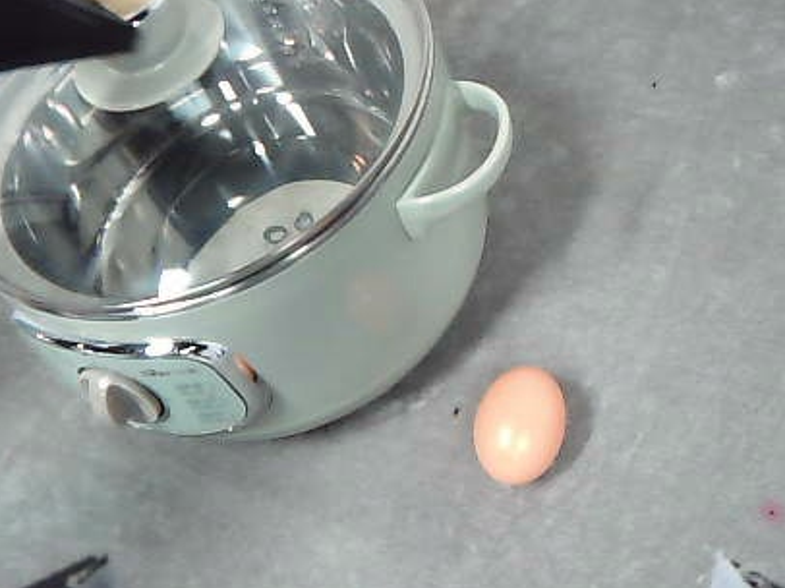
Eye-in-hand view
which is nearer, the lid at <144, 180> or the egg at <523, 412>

the egg

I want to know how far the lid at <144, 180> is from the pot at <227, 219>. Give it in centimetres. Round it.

5 cm

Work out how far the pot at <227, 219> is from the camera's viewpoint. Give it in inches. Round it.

21 in

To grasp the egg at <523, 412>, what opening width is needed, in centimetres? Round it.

4 cm

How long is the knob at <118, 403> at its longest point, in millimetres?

39 mm

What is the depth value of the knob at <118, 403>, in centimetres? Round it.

40 cm

